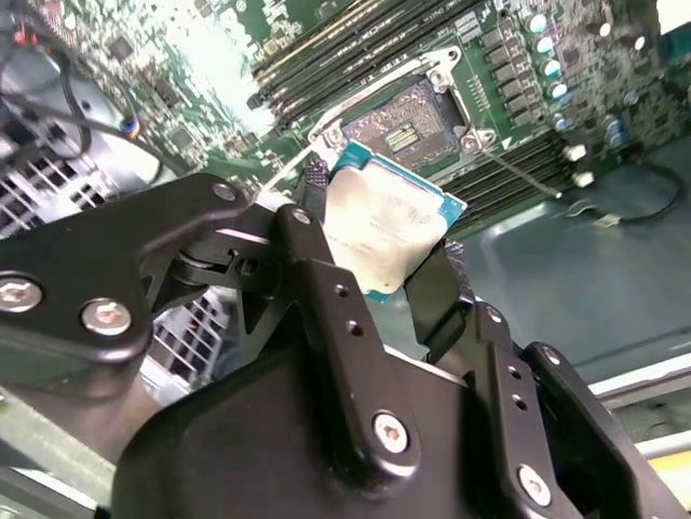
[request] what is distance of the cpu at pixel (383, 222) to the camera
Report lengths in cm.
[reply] The depth is 14.3 cm.
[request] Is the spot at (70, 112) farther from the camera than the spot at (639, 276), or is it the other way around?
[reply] I think the spot at (70, 112).
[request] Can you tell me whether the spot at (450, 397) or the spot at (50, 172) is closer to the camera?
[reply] That would be the spot at (450, 397).
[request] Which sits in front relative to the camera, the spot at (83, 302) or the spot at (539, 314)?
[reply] Should be the spot at (83, 302).
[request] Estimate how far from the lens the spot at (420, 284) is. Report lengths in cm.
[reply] 15.0 cm.
